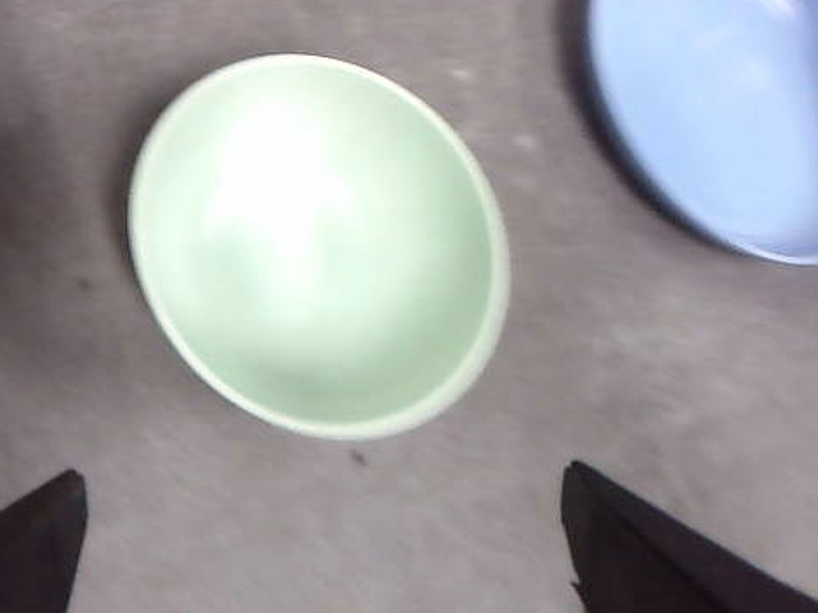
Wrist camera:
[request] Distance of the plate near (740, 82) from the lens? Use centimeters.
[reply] about 43.9 centimeters
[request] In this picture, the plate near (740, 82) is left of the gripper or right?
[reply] right
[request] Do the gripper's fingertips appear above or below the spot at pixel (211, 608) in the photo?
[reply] above
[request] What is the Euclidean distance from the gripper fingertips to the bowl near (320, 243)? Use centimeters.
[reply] about 20.9 centimeters
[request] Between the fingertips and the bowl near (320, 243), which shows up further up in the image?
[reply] the bowl near (320, 243)
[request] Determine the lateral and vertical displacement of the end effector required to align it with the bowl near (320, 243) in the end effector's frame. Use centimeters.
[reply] left 0.4 centimeters, down 2.1 centimeters
